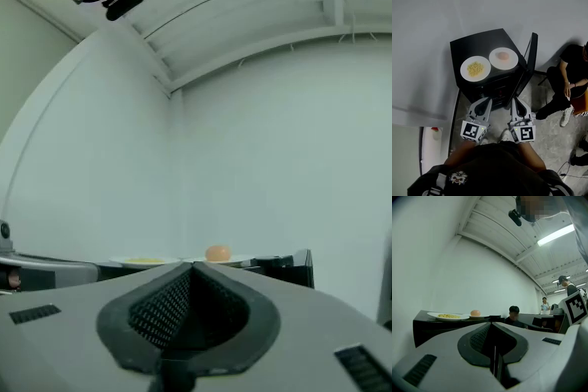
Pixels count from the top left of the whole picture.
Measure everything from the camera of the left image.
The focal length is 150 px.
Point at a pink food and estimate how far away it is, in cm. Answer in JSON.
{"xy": [218, 252], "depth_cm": 30.8}
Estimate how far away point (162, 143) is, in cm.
128.0
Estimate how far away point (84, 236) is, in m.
0.577
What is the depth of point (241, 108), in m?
1.141
